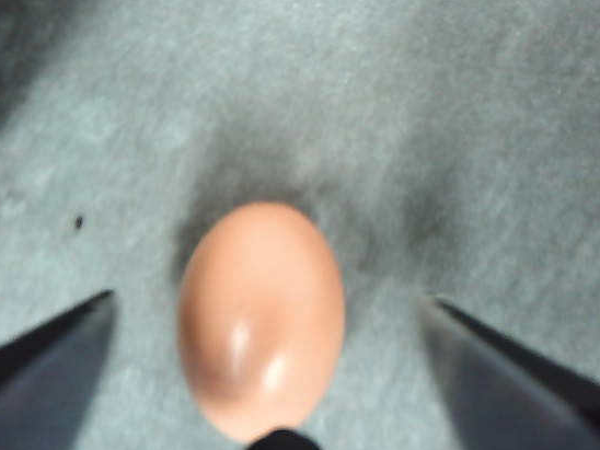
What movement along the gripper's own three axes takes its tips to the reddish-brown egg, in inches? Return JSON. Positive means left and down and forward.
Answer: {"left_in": 0.2, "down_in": -0.3, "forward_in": -0.3}
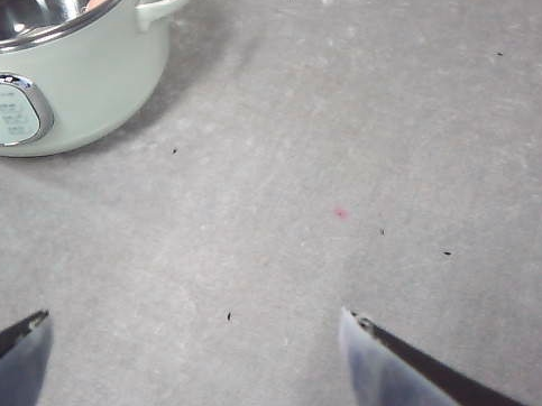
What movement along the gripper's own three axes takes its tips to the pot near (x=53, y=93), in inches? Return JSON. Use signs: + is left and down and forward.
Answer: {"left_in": 4.4, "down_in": -1.1, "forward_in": 11.0}
